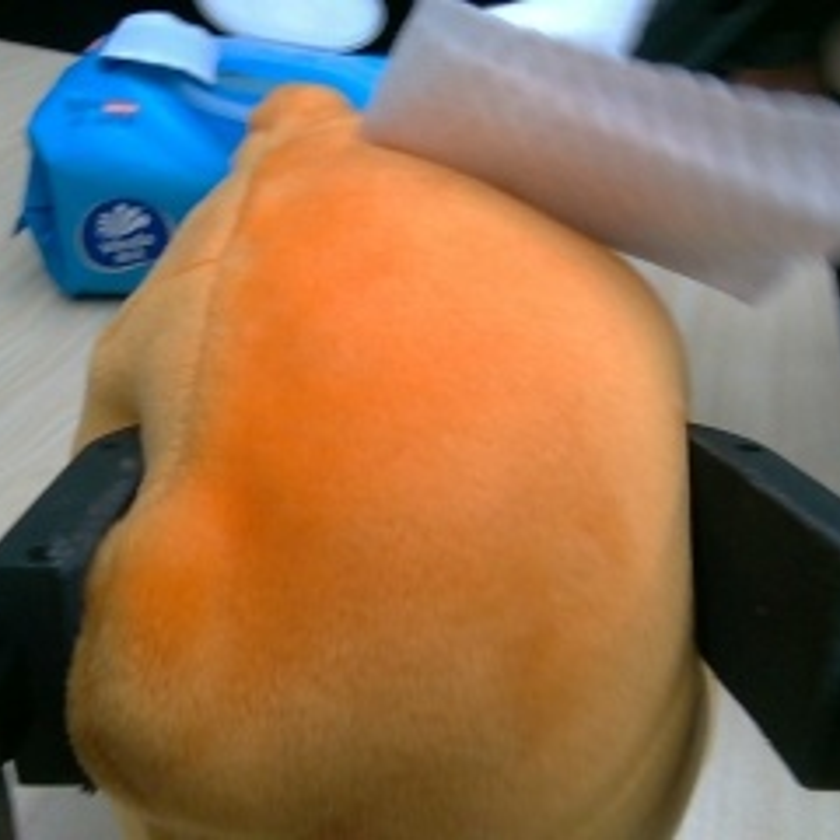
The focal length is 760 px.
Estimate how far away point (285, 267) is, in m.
0.079
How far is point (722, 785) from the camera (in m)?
0.175
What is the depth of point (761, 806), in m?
0.172
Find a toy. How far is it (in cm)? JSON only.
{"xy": [397, 509], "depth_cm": 6.9}
